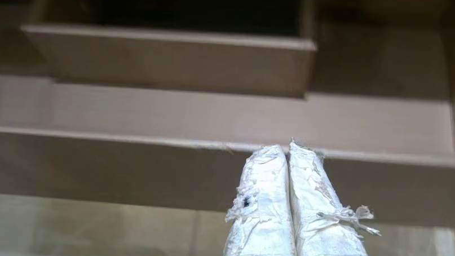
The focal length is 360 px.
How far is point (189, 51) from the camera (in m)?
0.537
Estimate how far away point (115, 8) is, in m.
0.716
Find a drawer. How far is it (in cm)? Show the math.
Position in the image: (153, 38)
Opposite edges: (26, 23), (313, 42)
Span in pixels = √((313 - 26)² + (42 - 23)²) = 288 px
True span ≈ 42.3 cm
Depth = focal length × true span / span in pixels = 360 × 42.3 / 288 = 52.9 cm
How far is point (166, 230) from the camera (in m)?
0.803
